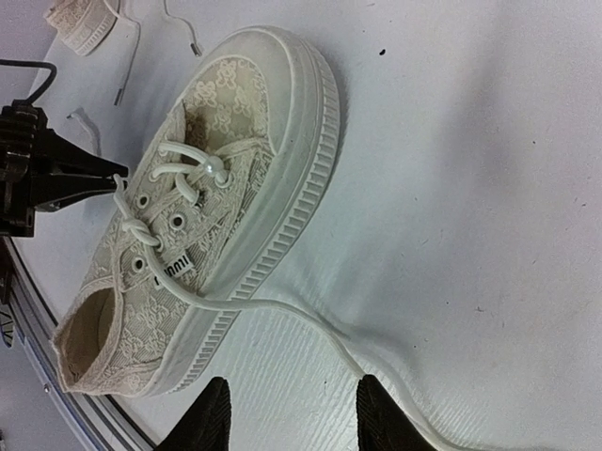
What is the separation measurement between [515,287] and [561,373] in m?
0.055

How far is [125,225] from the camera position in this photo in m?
0.150

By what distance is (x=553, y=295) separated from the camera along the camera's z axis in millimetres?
122

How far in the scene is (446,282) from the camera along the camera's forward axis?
0.147 metres

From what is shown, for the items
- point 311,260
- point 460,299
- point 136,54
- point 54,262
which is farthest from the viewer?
point 54,262

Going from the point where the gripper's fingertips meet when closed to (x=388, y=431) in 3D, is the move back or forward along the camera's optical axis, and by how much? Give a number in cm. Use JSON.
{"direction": "back", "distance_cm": 2.3}

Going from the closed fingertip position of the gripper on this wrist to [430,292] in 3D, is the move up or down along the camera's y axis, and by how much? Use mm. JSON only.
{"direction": "up", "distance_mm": 18}

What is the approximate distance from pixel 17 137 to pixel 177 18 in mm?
189

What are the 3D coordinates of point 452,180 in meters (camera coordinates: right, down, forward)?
(0.080, -0.023, 0.150)

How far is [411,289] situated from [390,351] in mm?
34

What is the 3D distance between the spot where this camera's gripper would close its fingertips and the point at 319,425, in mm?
95

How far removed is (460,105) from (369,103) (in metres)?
0.052

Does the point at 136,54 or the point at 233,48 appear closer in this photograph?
the point at 233,48

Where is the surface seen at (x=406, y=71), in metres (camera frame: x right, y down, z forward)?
(0.065, -0.089, 0.165)

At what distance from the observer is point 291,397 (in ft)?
0.565

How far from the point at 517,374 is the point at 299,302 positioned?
125mm

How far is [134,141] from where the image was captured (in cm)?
25.5

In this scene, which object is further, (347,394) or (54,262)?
(54,262)

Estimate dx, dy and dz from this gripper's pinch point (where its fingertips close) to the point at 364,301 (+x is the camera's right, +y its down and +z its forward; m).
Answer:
(0.034, -0.013, 0.069)

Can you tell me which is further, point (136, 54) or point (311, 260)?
point (136, 54)

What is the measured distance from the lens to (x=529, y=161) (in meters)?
0.134

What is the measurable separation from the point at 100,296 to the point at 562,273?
254 mm

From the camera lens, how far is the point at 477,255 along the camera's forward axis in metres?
0.142

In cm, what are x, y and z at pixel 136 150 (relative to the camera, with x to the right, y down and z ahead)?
(-13.5, -6.5, 25.2)

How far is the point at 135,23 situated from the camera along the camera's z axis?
0.959 feet

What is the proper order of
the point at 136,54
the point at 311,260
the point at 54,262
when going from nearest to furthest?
1. the point at 311,260
2. the point at 136,54
3. the point at 54,262

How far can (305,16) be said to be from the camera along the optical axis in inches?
7.78
